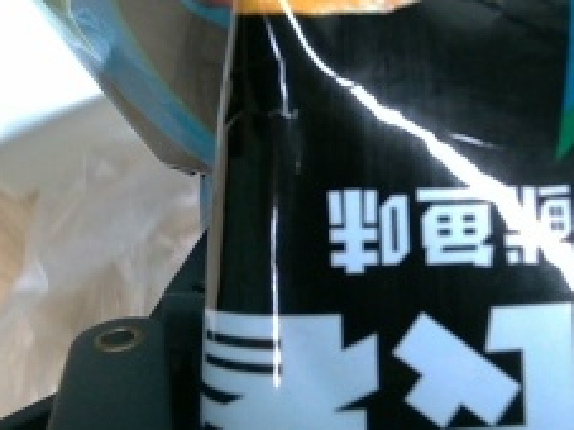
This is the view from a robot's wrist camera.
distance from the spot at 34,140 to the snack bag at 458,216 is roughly 180 millimetres
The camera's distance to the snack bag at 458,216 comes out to 53 millimetres.
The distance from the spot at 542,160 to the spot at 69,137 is 194 millimetres.
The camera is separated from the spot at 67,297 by 242 millimetres.
